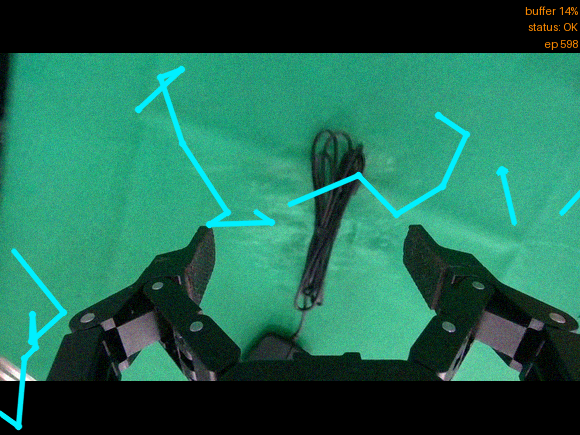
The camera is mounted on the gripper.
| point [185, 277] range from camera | 10.7 cm |
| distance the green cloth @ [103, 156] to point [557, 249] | 38.5 cm |
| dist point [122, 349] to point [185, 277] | 2.9 cm |
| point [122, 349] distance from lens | 9.2 cm |
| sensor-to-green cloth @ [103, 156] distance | 22.2 cm |
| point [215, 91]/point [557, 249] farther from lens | point [557, 249] |
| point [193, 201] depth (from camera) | 23.3 cm |
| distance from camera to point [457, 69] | 22.2 cm |
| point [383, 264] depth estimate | 25.4 cm |
